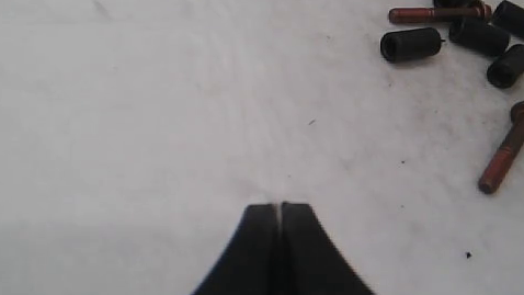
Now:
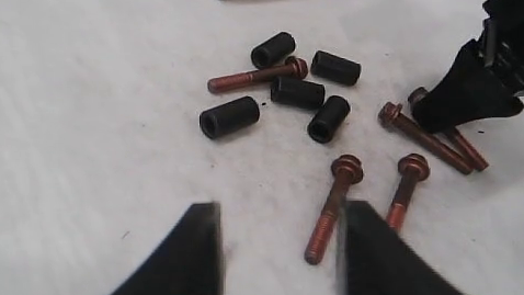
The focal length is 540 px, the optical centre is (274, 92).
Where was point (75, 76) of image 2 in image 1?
out of view
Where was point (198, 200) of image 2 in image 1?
[376, 111]
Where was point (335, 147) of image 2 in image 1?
[514, 95]
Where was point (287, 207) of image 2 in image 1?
[462, 137]
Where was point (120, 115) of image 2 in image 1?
[308, 25]
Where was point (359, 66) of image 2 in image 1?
out of view
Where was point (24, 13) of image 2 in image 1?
out of view
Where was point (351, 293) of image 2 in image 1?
on the gripper
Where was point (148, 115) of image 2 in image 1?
[333, 30]
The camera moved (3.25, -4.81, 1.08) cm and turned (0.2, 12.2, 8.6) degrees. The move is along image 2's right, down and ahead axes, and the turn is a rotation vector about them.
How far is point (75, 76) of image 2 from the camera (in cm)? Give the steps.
Match in image 1: out of view, so can't triangulate
Estimated depth: about 30.9 cm
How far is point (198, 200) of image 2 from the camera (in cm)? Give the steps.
Match in image 1: (376, 111)
Lens distortion: small
Without the rotation = (376, 111) rotated by (-0.2, -12.2, -8.6) degrees = (262, 106)
Disparity in y = 106 - 200 = -94 px
Pixels from centre = 106 - 92 = 14 px
Depth = (focal length * move down - pixels from centre * move ahead) / disparity = (540 * (-4.81) - 14 * 1.08) / (-94) = (-2597.4 - 15.12) / (-94) = -2612.52 / (-94) = 27.8 cm
